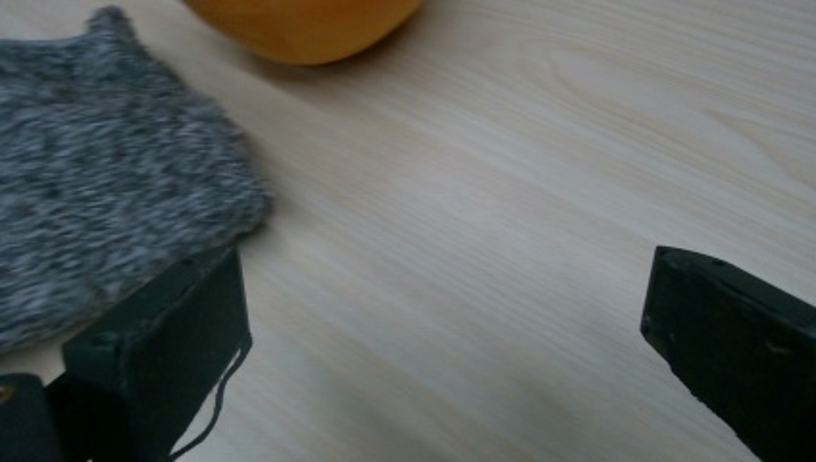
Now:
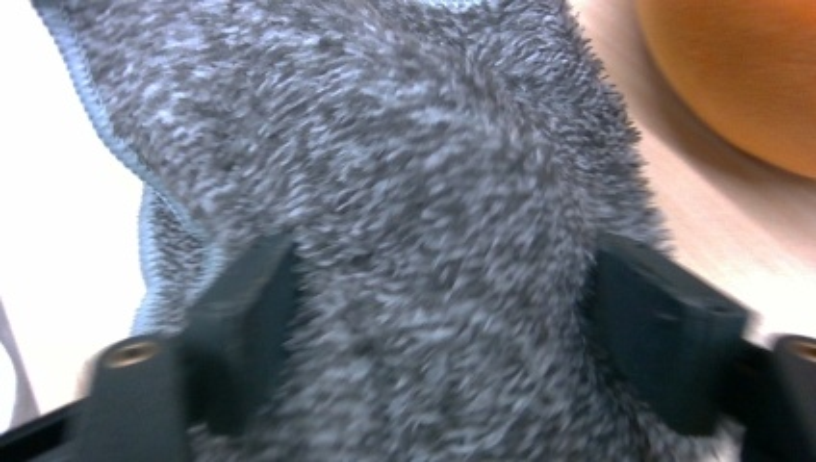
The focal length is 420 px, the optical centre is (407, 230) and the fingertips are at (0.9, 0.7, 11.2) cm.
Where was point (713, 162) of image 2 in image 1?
[291, 79]
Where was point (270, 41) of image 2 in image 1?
out of view
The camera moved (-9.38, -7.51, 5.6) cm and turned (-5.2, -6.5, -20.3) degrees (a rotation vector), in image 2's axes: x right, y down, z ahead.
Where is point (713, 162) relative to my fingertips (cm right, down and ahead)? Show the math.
Match in image 1: (291, 79)
Lens distortion: small
With the camera's turn undone = (291, 79) rotated by (5.2, 6.5, 20.3) degrees = (403, 14)
Parallax in x = 403 − 713 = -310 px
Pixels from centre = 403 − 407 = -4 px
Depth = (focal length × move right − pixels from centre × move ahead) ÷ parallax = (420 × (-9.38) − (-4) × 5.6) ÷ (-310) = (-3939.6 − (-22.4)) ÷ (-310) = -3917.2 ÷ (-310) = 12.6 cm
Right of the camera = (x − centre x) × depth ÷ focal length = (713 − 407) × 12.6 ÷ 420 = 9.2 cm
Down from the camera = (y − centre y) × depth ÷ focal length = (162 − 230) × 12.6 ÷ 420 = -2.0 cm
From the fingertips = (right, down, depth) − fingertips = (9.2, -2.0, 12.6) − (0.9, 0.7, 11.2) = (8.3, -2.7, 1.4) cm
Between the fingers? no
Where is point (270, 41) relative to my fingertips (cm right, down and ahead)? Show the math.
Match in image 1: out of view, so can't triangulate
Depth ≈ 10.4 cm
Right of the camera = (x − centre x) × depth ÷ focal length = (270 − 407) × 10.4 ÷ 420 = -3.4 cm
Down from the camera = (y − centre y) × depth ÷ focal length = (41 − 230) × 10.4 ÷ 420 = -4.7 cm
From the fingertips = (right, down, depth) − fingertips = (-3.4, -4.7, 10.4) − (0.9, 0.7, 11.2) = (-4.3, -5.4, -0.8) cm
Between the fingers? no
